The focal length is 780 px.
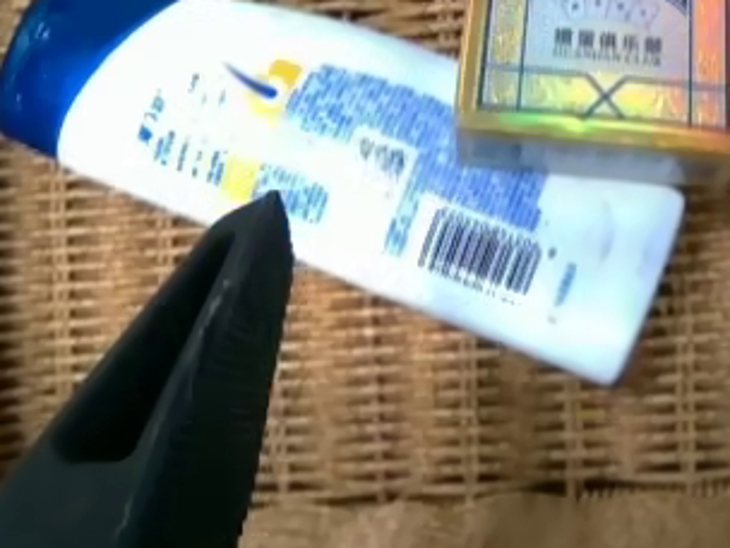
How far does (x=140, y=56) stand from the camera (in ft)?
0.62

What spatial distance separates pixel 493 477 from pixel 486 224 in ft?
0.23

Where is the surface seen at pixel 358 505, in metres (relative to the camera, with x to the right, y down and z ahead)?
(-0.001, 0.060, 0.206)

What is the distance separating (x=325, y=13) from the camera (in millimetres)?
206

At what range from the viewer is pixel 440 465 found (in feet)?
0.67

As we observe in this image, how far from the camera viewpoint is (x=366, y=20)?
203mm

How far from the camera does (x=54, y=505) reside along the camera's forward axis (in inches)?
3.00

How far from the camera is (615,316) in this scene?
0.555 feet

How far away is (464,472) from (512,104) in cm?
9.7

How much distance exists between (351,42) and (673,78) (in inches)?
2.96

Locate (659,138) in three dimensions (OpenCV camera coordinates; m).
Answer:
(0.062, -0.028, 0.155)

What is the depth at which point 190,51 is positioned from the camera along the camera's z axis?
0.19 m

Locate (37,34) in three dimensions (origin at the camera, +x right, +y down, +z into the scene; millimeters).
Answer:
(-78, -58, 198)

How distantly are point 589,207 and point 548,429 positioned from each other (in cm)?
6.1

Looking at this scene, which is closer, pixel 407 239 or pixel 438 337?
pixel 407 239

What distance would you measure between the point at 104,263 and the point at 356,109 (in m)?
0.09

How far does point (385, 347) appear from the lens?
0.679ft

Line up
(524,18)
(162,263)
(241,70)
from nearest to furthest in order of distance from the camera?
(524,18)
(241,70)
(162,263)

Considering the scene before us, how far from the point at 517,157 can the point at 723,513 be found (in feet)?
0.32

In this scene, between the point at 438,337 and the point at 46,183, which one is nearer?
the point at 438,337

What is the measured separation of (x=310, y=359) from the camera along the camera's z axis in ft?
0.69

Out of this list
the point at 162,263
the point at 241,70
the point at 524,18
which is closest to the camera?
the point at 524,18
